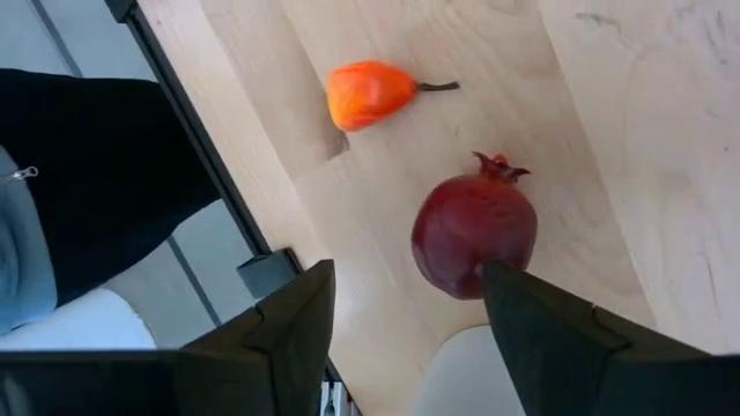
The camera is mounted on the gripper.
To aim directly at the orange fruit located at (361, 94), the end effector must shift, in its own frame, up.
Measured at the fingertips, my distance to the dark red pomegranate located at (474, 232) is 28 mm.
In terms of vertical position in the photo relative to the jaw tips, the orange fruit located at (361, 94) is further up.
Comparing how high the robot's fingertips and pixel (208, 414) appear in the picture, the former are higher.
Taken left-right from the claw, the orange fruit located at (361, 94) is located 14 mm left.
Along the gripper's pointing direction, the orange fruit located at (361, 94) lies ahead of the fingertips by 48 mm.
